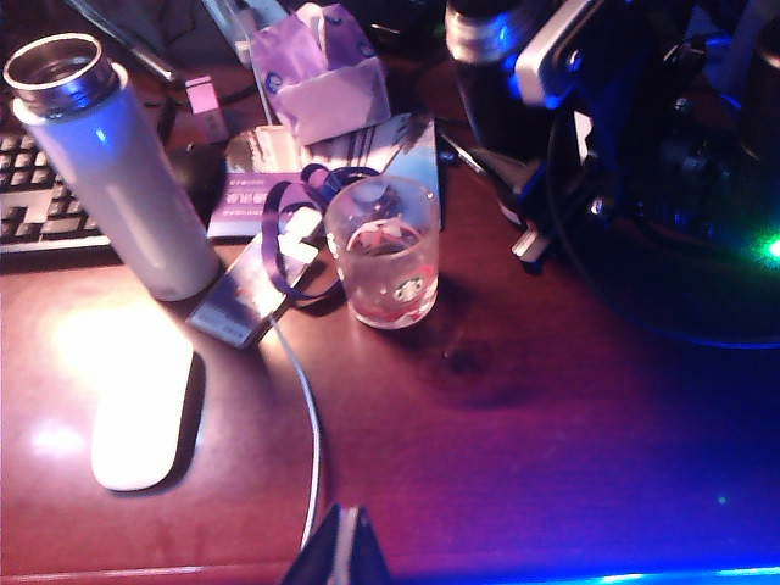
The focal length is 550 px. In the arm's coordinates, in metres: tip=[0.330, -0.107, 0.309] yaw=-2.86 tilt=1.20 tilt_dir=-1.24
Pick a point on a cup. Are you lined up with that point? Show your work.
Cup: pixel (384, 250)
Where the gripper would land if it went straight down: below the image
Offset right in the image ≈ -0.024 m
Offset up in the image ≈ 0.229 m
Image right, in the arm's axes = (cos(yaw), sin(yaw)) = (cos(-2.86), sin(-2.86)) = (-0.961, -0.278)
Image up, in the arm's axes = (-sin(yaw), cos(yaw)) = (0.278, -0.961)
Move = offset right × image right + offset up × image up = -0.024 × (-0.961, -0.278) + 0.229 × (0.278, -0.961) = (0.087, -0.213) m
New position = tip + move = (0.330, -0.107) + (0.087, -0.213) = (0.417, -0.320) m
Length of the move = √(0.087² + (-0.213)²) = 0.230 m
Lined up (within 0.02 m)? 0.230 ≥ 0.02, so no
